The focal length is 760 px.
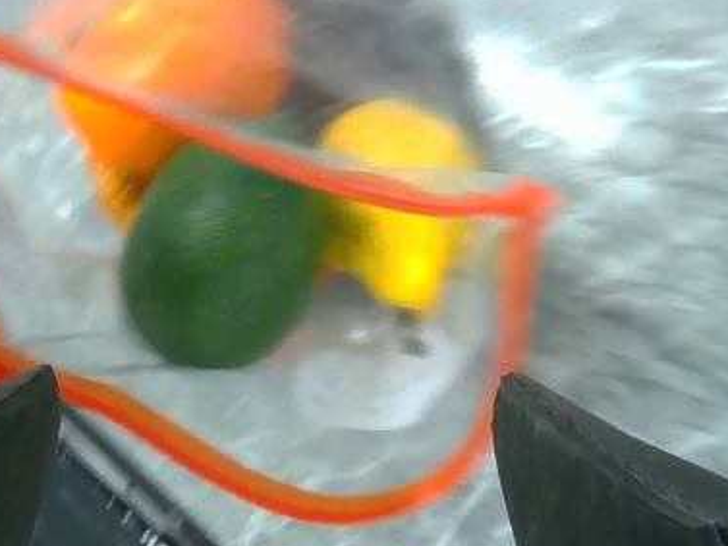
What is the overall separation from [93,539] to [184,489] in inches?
2.73

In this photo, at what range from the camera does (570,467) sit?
0.108 meters

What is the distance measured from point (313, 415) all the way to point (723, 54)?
23.6 cm

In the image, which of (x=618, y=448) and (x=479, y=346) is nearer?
(x=618, y=448)

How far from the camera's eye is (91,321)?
41.6 centimetres

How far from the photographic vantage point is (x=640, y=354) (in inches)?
12.79

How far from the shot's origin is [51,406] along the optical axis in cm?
14.3

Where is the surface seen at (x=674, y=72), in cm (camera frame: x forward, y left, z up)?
(31.9, -12.5, 8.1)

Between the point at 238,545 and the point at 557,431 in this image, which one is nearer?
the point at 557,431

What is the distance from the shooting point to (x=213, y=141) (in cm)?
23.7

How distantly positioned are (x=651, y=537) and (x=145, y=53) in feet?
0.732

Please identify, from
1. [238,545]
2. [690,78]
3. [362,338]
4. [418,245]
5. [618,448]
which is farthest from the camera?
[238,545]

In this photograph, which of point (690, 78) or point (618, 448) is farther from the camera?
point (690, 78)

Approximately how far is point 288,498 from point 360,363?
0.079 m

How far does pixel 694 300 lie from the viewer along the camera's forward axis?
0.318m

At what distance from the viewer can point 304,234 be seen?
230mm

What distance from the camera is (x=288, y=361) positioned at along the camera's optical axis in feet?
1.237

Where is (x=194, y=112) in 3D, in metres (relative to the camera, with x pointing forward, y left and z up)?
(0.249, 0.057, 0.053)

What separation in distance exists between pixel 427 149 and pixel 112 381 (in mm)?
244

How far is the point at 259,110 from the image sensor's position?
0.862ft

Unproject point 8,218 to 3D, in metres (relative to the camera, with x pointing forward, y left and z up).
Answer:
(0.434, 0.211, 0.032)

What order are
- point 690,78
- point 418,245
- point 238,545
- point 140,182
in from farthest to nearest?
point 238,545
point 690,78
point 140,182
point 418,245

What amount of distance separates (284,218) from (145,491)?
0.811 ft
